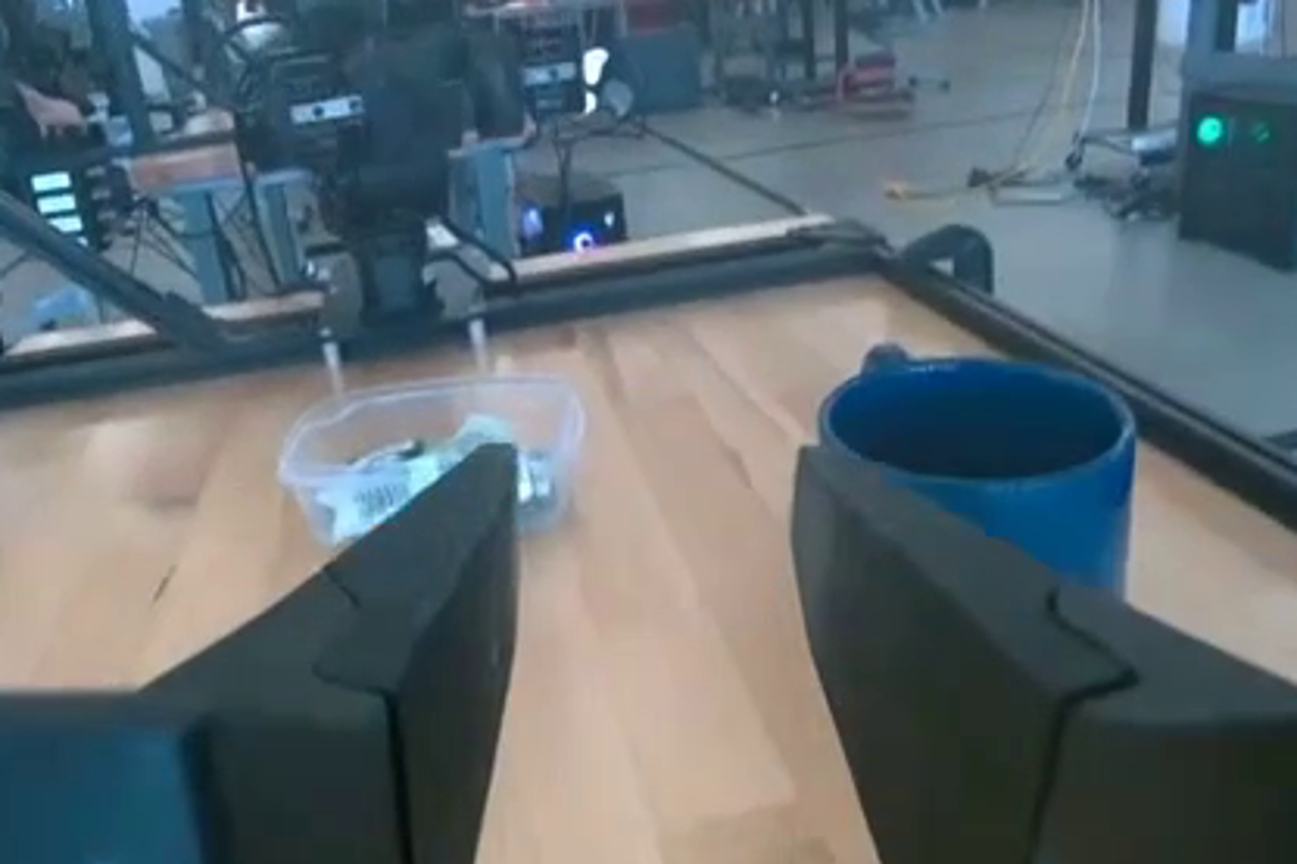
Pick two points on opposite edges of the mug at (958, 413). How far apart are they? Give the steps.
Real size ≈ 10.5 cm
Edges: (864, 362), (1129, 507)
Apparent size = sqrt((1129 - 864)^2 + (507 - 362)^2) = 302 px
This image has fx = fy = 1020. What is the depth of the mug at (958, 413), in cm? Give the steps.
Depth = focal length * real size / apparent size = 1020 * 10.5 / 302 = 35.5 cm
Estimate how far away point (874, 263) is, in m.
0.750
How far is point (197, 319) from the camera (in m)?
0.739
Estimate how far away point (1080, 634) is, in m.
0.066
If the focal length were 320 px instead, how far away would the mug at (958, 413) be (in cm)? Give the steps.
Depth = focal length * real size / apparent size = 320 * 10.5 / 302 = 11.1 cm
